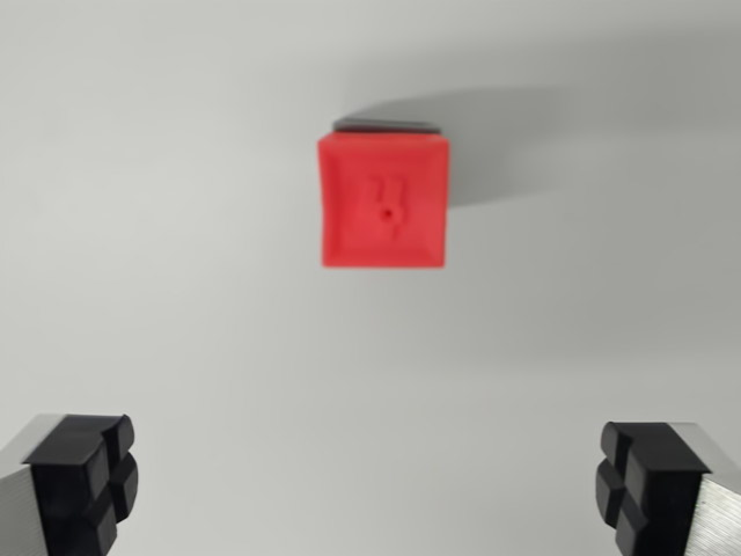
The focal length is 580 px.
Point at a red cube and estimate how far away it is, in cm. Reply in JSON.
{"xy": [383, 202], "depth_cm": 24.9}
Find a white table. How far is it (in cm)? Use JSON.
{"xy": [174, 290], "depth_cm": 36.9}
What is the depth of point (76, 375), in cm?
38.5
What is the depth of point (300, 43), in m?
0.328
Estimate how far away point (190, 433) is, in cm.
39.7
